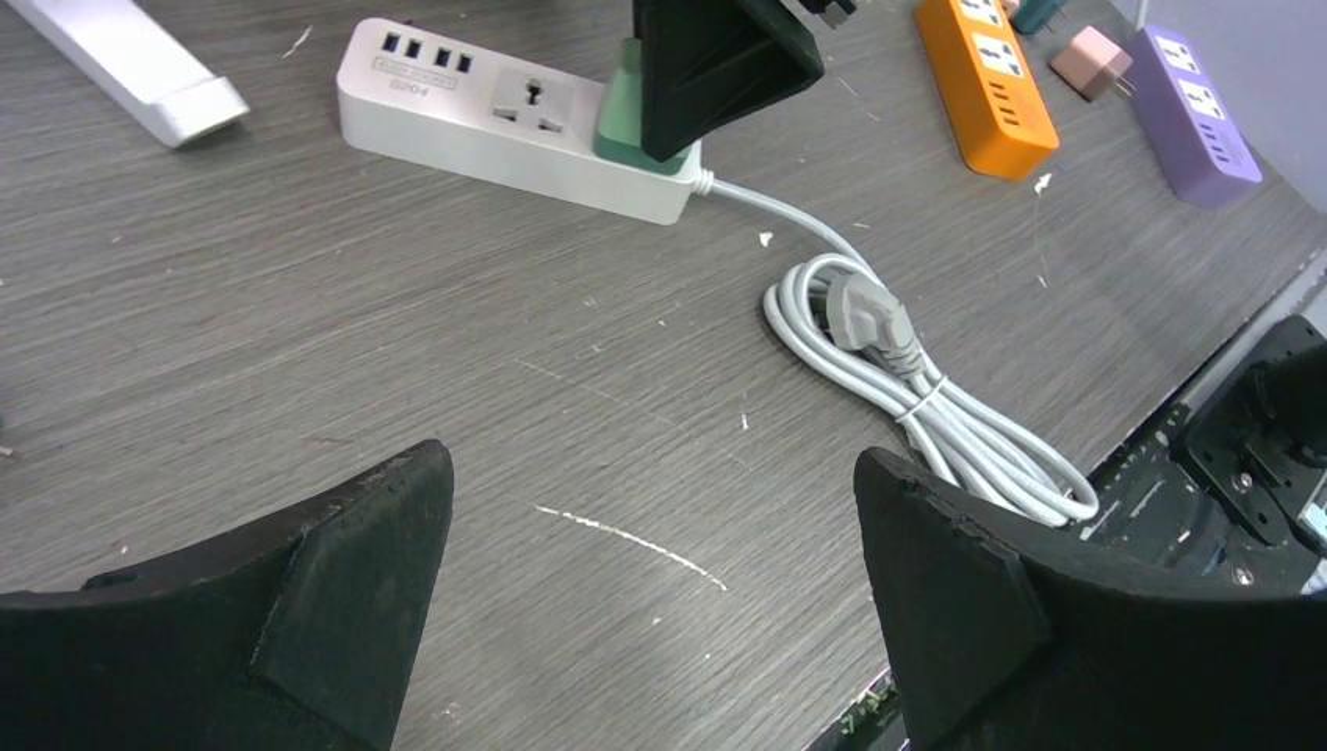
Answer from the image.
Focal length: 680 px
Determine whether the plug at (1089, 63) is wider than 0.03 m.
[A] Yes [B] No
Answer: A
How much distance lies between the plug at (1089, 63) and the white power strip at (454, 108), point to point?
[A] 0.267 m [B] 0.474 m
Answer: B
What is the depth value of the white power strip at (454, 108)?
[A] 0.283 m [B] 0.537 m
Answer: A
